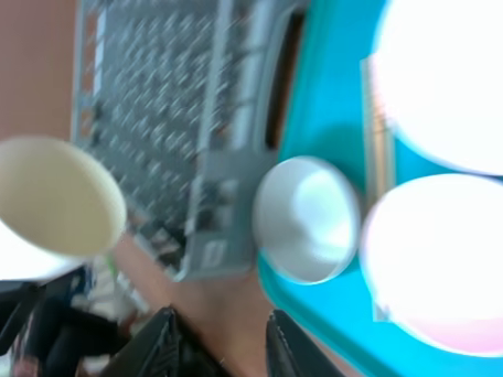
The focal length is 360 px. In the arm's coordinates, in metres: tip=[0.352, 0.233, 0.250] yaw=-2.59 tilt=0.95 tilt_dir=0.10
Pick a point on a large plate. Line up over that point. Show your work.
Large plate: pixel (488, 77)
Spot straight below the gripper: (491, 236)
Error right in the picture ≈ -0.012 m
Error up in the picture ≈ 0.111 m
Picture right, in the arm's axes = (cos(yaw), sin(yaw)) = (cos(-2.59), sin(-2.59)) = (-0.852, -0.524)
Picture up, in the arm's axes = (-sin(yaw), cos(yaw)) = (0.524, -0.852)
Move = error right * picture right + error up * picture up = -0.012 * (-0.852, -0.524) + 0.111 * (0.524, -0.852) = (0.068, -0.088) m
Target = tip + move = (0.352, 0.233) + (0.068, -0.088) = (0.420, 0.145) m
Length of the move = sqrt(0.068^2 + (-0.088)^2) = 0.111 m
Lined up already (within 0.02 m)? 0.111 >= 0.02, so no
